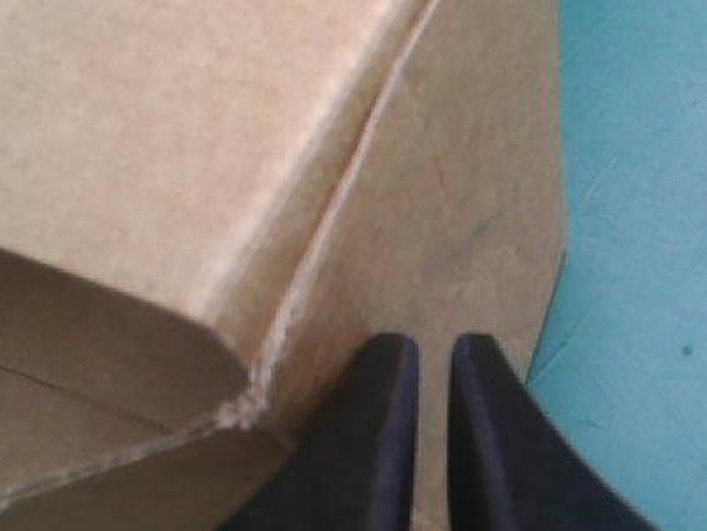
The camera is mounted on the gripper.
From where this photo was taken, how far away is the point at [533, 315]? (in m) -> 0.257 m
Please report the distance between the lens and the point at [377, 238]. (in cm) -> 11.1 cm
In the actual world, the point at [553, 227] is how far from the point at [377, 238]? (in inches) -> 5.7 in
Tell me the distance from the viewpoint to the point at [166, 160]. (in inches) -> 3.6 in
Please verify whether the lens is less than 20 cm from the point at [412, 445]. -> yes
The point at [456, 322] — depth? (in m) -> 0.166 m
